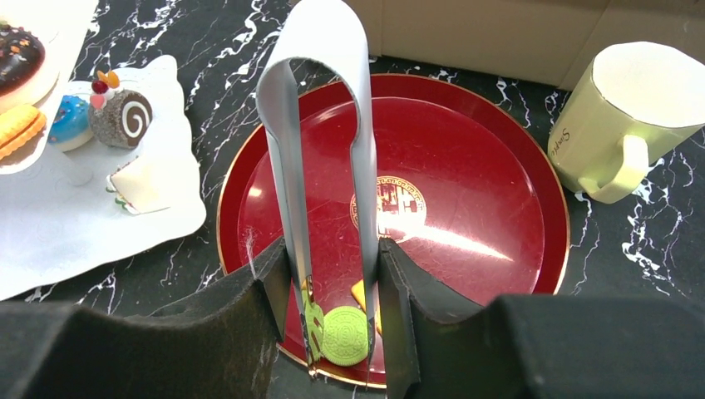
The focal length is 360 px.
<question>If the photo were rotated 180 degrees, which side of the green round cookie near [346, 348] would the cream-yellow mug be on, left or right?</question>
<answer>left</answer>
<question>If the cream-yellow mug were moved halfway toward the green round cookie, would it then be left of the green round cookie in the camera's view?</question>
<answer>no</answer>
